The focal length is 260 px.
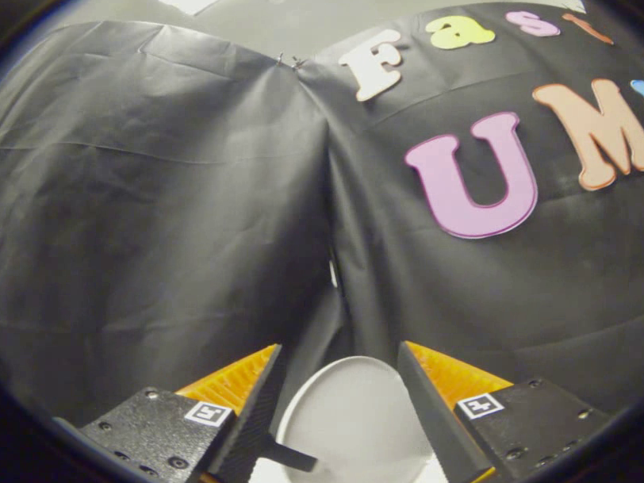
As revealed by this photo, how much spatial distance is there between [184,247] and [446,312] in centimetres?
57.8

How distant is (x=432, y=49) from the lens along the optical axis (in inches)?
23.25

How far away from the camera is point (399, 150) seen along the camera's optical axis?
2.192 ft

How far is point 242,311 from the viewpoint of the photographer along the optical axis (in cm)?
44.7

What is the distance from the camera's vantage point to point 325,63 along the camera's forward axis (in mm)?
1006

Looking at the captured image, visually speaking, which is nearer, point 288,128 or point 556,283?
point 556,283

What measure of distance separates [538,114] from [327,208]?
668 millimetres

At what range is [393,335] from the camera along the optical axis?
0.57 m

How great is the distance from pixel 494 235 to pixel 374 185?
372mm

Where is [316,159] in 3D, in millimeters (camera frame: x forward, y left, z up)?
(740, 19, 283)

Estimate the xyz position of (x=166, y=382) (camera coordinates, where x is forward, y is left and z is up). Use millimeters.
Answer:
(314, 281, -288)

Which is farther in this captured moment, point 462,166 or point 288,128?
point 288,128

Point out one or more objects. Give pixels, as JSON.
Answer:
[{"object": "short dark bar", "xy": [289, 459]}]

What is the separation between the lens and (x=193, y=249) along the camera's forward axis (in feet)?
1.50

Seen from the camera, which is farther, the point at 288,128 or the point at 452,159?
the point at 288,128

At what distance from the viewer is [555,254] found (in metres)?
0.36

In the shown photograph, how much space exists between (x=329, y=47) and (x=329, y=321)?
1512mm

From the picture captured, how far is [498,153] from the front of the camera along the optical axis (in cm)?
45.6
